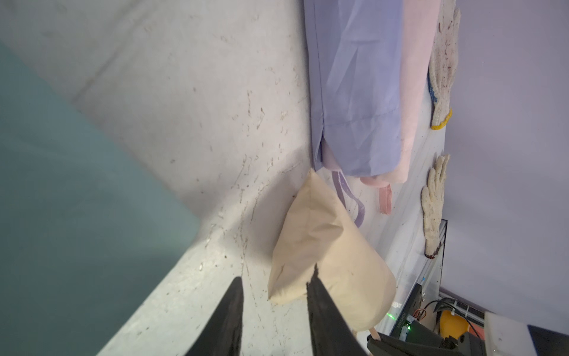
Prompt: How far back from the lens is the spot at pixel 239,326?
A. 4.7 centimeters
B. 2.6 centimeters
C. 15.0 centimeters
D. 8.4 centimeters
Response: D

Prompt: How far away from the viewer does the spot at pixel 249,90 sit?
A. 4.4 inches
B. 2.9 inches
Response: A

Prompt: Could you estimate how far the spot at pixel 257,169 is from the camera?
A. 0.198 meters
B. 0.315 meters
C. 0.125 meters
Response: C

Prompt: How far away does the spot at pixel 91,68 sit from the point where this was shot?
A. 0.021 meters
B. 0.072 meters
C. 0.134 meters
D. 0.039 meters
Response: B

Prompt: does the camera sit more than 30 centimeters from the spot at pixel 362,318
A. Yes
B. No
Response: B

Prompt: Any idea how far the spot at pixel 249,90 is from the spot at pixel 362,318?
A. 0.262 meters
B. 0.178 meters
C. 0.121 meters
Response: B

